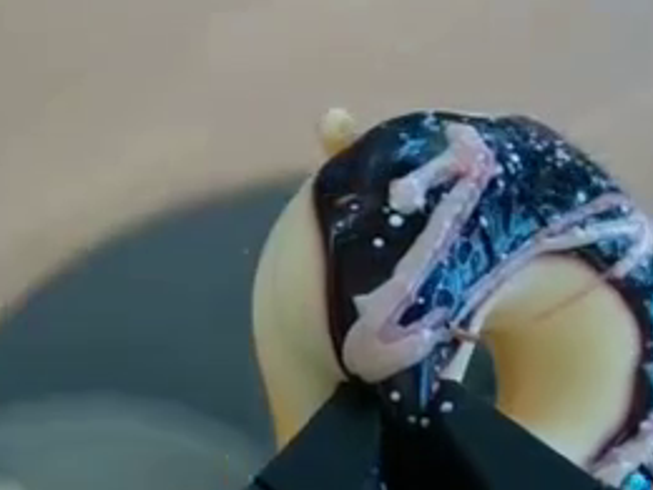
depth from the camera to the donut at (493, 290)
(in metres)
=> Approximately 0.102 m
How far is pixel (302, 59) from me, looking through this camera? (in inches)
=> Approximately 12.6 in
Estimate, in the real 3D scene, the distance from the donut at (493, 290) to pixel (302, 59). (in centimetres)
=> Approximately 23.3 cm
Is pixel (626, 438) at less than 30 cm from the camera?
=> Yep
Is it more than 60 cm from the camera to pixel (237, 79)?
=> Nope
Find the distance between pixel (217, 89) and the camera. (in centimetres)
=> Approximately 31.2 cm
